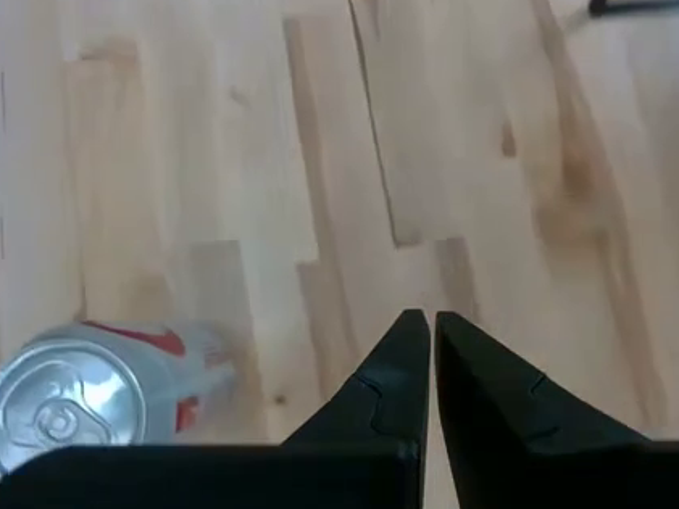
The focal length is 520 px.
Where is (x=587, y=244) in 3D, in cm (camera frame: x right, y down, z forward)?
(15.3, -0.6, 31.0)

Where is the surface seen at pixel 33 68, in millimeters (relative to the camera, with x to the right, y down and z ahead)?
(-179, -110, 325)

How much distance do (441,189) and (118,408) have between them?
8.29 inches

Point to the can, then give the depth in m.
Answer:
[78,406], 0.179 m

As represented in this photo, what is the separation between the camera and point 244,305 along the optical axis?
306 millimetres

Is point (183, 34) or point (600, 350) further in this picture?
point (183, 34)

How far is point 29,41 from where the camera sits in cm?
32.7

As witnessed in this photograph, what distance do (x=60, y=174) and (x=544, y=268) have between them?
289 mm

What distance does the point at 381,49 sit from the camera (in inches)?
12.89

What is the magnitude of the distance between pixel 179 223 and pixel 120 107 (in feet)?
0.259

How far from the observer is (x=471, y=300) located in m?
0.306

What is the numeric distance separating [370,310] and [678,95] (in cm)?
24.8

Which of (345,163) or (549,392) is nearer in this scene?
(549,392)

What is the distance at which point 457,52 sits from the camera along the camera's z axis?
1.073 feet

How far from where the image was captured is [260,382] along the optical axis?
300 mm

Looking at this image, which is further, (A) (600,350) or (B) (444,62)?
(B) (444,62)

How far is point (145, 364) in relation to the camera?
189 millimetres

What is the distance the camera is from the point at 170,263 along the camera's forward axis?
310 millimetres
